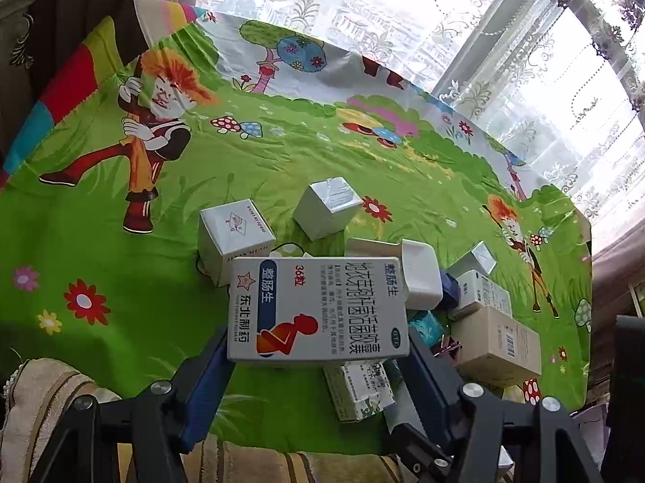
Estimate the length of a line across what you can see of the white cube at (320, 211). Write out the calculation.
True size ~ 5.7 cm
Opposite edges: (301, 228), (350, 186)
Size in pixels = sqrt((350 - 301)**2 + (228 - 186)**2) = 65 px
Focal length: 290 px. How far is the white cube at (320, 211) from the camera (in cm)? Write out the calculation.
Depth = focal length * true size / size in pixels = 290 * 5.7 / 65 = 25.4 cm
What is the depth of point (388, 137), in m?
0.45
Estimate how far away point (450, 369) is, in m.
0.09
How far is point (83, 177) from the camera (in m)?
0.18
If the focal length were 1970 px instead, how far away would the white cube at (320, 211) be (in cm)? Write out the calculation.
Depth = focal length * true size / size in pixels = 1970 * 5.7 / 65 = 172.8 cm
